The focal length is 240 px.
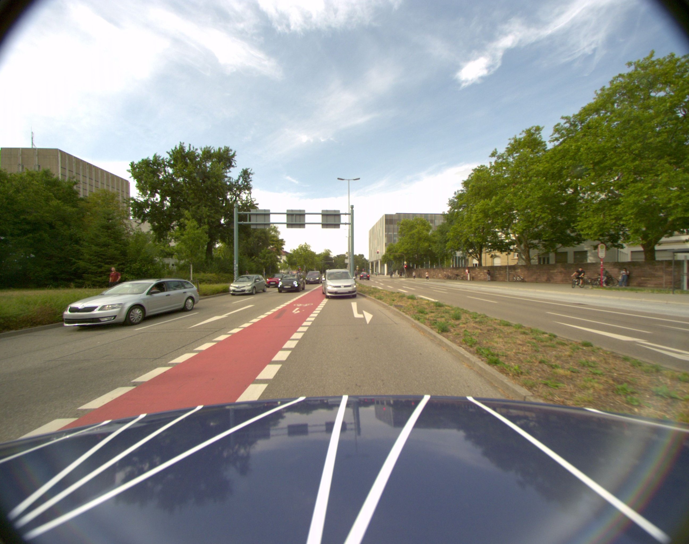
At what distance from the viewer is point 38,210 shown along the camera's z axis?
67.1 feet

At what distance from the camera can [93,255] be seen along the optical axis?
20.3 m

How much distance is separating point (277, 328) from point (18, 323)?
24.0ft

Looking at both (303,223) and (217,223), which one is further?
(217,223)

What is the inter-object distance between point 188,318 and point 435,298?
12.5 meters

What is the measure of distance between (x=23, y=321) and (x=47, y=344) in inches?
70.9

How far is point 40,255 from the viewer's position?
20556mm

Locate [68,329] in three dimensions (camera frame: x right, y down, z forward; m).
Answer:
(-7.98, 1.57, 6.96)

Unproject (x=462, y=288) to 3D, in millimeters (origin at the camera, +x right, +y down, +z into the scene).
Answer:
(12430, 1504, 25790)

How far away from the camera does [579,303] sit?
1356 centimetres

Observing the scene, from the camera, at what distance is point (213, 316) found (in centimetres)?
977

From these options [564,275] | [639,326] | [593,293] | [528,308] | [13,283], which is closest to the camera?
[639,326]

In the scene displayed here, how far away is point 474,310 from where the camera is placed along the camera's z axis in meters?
10.0

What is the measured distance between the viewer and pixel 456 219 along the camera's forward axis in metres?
36.5

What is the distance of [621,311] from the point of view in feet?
35.7

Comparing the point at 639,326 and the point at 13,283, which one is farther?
the point at 13,283

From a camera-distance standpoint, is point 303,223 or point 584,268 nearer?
point 303,223

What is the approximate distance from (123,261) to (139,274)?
1.62 m

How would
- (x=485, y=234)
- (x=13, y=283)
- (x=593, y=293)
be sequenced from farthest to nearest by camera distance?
(x=485, y=234) > (x=13, y=283) > (x=593, y=293)

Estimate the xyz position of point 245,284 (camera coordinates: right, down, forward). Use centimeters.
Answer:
(-719, 70, 1737)

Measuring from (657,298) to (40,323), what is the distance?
88.3 ft

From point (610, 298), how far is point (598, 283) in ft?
22.9

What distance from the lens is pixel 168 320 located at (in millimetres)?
9311
